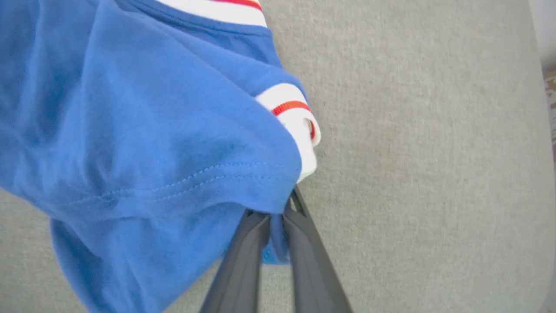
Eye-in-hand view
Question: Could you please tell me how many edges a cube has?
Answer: A cube has twelve edges.

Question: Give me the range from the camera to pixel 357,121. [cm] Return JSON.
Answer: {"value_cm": 16.5}

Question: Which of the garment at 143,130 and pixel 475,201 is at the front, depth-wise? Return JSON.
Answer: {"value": "garment at 143,130"}

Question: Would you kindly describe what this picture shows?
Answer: A crumpled blue garment with white and red striped trim lies on a greyish-beige surface, with the dark jaws of a gripper reaching in from the bottom edge to its hem.

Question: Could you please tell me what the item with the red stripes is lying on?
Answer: It is lying on a plain greyish-beige surface.

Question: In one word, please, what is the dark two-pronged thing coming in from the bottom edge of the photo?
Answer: Gripper

